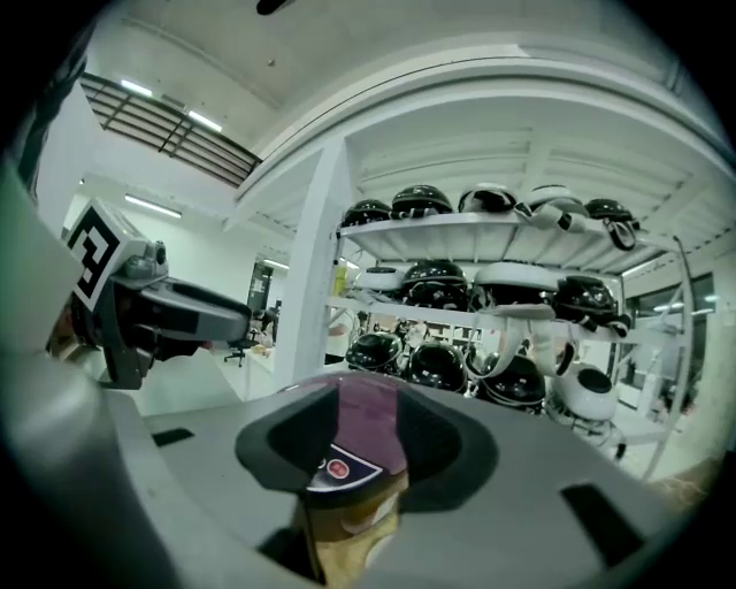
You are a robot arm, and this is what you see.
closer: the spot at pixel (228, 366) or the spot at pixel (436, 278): The spot at pixel (436, 278).
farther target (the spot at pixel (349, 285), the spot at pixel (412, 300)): The spot at pixel (349, 285).
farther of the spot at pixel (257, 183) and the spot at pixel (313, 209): The spot at pixel (257, 183).
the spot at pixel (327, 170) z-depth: 1.020 m.
